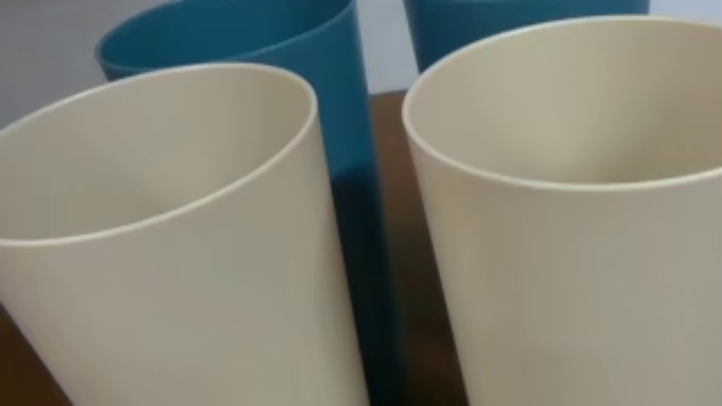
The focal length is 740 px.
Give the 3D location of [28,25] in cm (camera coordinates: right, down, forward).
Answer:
(-24.7, -13.2, 58.1)

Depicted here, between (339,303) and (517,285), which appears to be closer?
(517,285)

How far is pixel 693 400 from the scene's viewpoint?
15.6cm

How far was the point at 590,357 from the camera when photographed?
5.89 inches

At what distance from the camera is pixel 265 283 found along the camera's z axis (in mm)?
164

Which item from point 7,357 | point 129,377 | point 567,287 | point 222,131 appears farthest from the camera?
point 7,357

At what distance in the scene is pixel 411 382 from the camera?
1.063 ft

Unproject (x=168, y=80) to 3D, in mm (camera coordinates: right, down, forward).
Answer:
(-54, -35, 218)

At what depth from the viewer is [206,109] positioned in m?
0.220

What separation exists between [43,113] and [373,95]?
410 mm

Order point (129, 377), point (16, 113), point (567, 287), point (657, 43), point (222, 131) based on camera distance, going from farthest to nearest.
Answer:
point (16, 113)
point (222, 131)
point (657, 43)
point (129, 377)
point (567, 287)

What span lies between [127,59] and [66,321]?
0.135 metres

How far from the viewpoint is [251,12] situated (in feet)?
0.954

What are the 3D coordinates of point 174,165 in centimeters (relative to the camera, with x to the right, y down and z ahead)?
(-5.5, -1.1, 22.7)

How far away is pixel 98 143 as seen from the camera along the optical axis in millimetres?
217

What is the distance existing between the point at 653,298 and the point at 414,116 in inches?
2.58

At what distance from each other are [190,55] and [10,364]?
8.37 inches

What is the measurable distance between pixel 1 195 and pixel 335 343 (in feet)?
0.301

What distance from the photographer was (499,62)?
193 mm

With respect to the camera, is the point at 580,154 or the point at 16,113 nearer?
the point at 580,154

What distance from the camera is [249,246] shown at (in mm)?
157

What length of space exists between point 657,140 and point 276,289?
0.367 feet

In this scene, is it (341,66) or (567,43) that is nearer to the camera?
(567,43)
